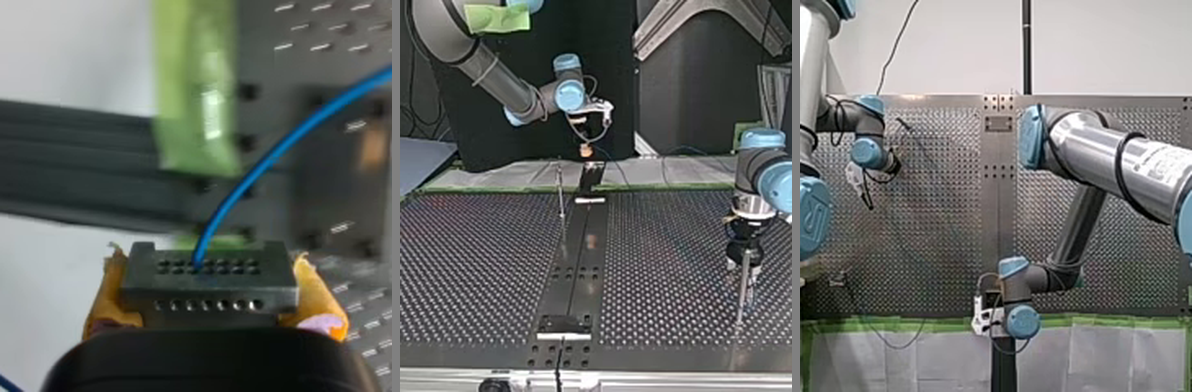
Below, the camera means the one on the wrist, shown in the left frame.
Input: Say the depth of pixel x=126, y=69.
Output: about 30.5 centimeters
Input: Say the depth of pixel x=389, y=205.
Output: about 27.3 centimeters
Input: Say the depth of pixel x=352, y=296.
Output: about 29.8 centimeters
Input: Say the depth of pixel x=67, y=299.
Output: about 38.1 centimeters
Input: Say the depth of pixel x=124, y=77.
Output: about 30.5 centimeters
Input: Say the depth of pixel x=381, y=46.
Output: about 25.6 centimeters
